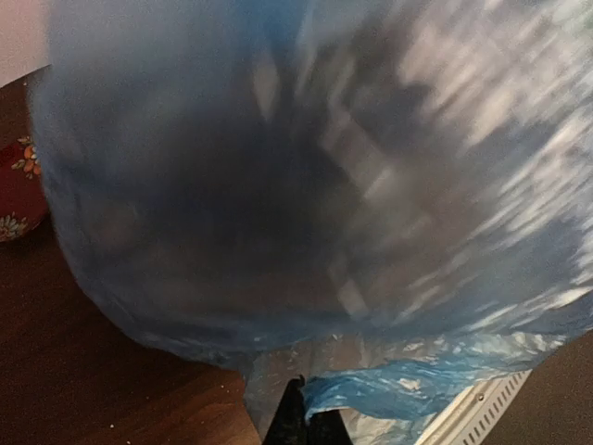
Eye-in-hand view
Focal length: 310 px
[request] Give me the depth of the spot at pixel 32,217. I need it in inches.
[reply] 10.6 inches
[request] From the camera's point of view, which is nearer: the spot at pixel 258,180 or the spot at pixel 450,424?
[reply] The spot at pixel 258,180
[request] Give the 3D distance separating the spot at pixel 258,180 and the spot at pixel 32,217. I need it in inches.
[reply] 12.6 inches
[request] How far does the spot at pixel 130,394 lie from the point of view of this shot, in inches?
[reply] 9.4 inches
[request] Does the spot at pixel 262,136 fall at a range of less than 9 inches from the camera? Write 1 for yes and 0 for no.
[reply] 1
[request] How far does the spot at pixel 247,182 lie from the point of view of this shot, in inches?
[reply] 5.7 inches
